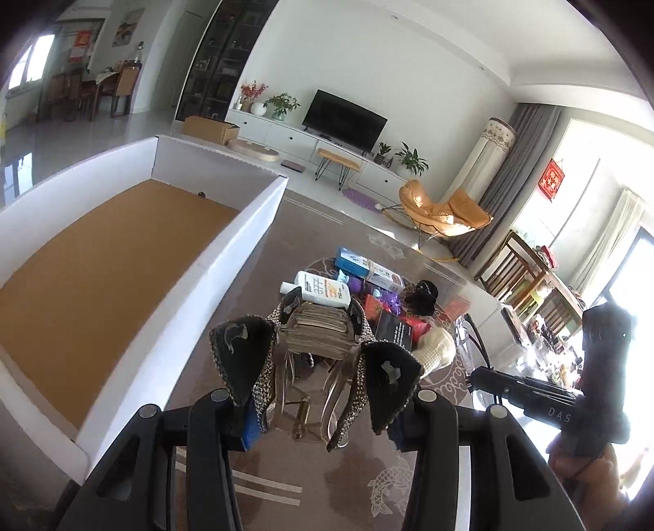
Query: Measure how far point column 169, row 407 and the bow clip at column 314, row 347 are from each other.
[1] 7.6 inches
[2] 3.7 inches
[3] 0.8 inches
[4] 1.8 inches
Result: [1]
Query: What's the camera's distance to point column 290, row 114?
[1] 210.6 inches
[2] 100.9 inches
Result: [2]
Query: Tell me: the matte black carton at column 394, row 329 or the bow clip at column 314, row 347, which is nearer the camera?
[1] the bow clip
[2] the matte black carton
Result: [1]
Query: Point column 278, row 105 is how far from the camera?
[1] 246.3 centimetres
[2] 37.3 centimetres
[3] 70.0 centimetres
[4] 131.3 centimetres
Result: [1]
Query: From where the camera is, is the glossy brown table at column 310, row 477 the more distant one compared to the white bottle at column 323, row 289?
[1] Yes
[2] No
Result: [2]
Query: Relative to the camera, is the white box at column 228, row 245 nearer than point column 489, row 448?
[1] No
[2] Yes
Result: [1]
